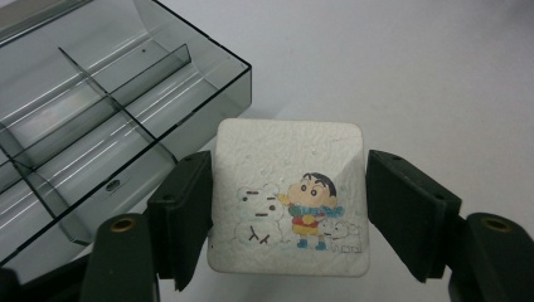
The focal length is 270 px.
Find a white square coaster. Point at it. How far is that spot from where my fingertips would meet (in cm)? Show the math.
Where the fingertips would meet: pixel (290, 169), depth: about 11.4 cm
White square coaster: pixel (290, 229), depth: about 8.6 cm
Ahead = object depth - fingertip depth = 8.6 - 11.4 = -2.8 cm
Right of the fingertips: about -0.2 cm
Down from the fingertips: about 1.7 cm
Distance = sqrt(ahead^2 + right^2 + down^2) = sqrt((-2.8)^2 + (-0.2)^2 + 1.7^2) = 3.3 cm
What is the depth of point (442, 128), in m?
0.189
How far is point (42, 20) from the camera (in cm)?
16.9
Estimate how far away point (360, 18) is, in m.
0.245
